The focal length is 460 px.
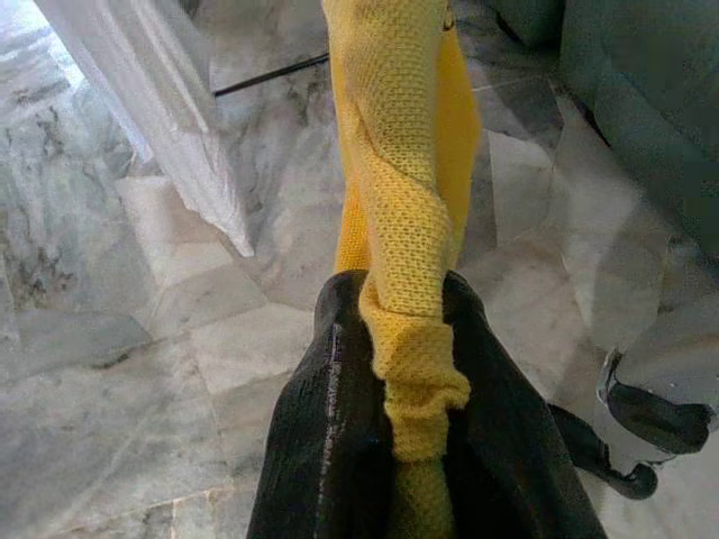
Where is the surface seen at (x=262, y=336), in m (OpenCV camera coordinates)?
(-0.192, 0.131, 0.873)

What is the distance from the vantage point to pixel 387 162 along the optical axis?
0.068m

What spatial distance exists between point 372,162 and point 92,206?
122.1 centimetres

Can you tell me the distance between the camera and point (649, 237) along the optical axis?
2.971 ft

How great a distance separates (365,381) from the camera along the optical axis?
60 mm

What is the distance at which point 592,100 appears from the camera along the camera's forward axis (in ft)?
3.231

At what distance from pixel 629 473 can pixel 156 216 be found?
104.0cm

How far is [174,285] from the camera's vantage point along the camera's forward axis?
95.1 cm

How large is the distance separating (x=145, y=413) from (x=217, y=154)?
49.4 centimetres

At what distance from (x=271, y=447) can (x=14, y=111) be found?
168.5 cm

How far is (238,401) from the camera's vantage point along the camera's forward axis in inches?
32.27

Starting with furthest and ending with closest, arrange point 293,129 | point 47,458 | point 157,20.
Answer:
1. point 293,129
2. point 47,458
3. point 157,20

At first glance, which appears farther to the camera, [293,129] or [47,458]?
[293,129]

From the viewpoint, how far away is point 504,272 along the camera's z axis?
0.899 meters

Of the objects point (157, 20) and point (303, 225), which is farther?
point (303, 225)

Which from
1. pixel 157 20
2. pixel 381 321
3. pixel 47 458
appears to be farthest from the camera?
pixel 47 458

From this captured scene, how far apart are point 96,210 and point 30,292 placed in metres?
0.231

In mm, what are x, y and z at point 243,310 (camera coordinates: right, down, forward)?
(-237, 84, 904)

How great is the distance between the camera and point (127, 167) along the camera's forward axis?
3.733 ft

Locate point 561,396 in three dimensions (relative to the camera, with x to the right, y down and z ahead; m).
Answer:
(0.345, 0.223, 0.779)

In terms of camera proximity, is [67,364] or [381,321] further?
[67,364]

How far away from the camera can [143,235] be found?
3.363 feet

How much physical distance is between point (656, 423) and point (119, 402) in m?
0.860
